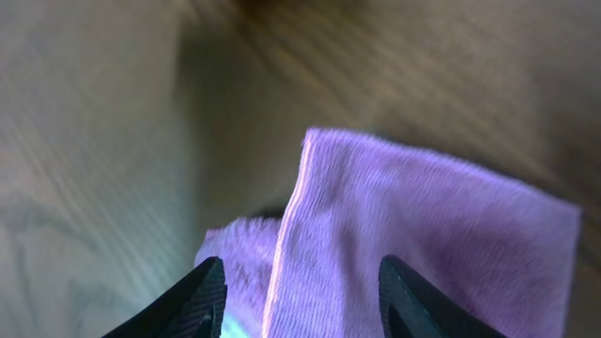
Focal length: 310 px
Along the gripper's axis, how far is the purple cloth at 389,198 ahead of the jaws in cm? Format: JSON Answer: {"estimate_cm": 8.4}
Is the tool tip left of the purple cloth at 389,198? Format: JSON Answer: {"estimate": true}
